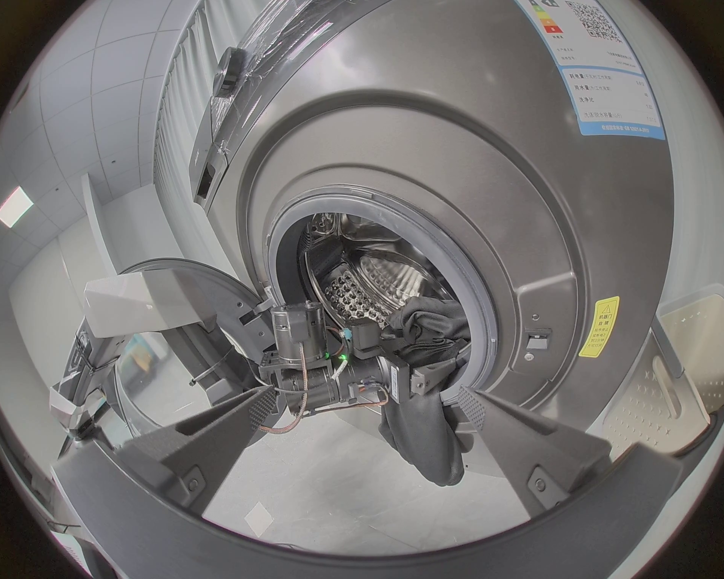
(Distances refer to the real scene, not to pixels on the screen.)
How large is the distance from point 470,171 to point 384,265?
0.460m

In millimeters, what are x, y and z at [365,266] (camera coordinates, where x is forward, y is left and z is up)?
(587, -12, 68)

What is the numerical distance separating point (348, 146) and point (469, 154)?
0.276ft

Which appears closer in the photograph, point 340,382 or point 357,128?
point 357,128

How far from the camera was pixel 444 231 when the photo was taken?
4.96 inches

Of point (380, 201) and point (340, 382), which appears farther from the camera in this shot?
point (340, 382)

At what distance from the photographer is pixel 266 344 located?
34.2cm

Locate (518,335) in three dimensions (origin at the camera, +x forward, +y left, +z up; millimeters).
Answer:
(130, -125, -37)

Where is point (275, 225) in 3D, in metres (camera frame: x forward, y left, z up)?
(0.221, 0.104, 0.078)

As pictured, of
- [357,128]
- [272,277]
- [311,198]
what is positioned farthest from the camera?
[272,277]

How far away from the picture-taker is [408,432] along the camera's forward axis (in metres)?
0.258

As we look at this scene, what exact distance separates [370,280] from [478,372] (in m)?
0.447

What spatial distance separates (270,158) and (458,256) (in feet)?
0.655

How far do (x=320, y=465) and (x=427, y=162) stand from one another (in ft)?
2.430

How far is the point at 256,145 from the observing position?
0.520 feet

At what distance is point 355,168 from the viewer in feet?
0.442

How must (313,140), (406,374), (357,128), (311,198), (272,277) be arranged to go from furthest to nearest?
(272,277) > (406,374) > (311,198) > (313,140) > (357,128)

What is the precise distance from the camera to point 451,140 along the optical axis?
3.48 inches

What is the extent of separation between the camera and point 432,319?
1.109 ft

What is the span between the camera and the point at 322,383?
0.199 metres

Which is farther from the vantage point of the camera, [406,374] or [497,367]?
[406,374]

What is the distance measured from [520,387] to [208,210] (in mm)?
543

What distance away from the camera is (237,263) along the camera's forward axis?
349 millimetres
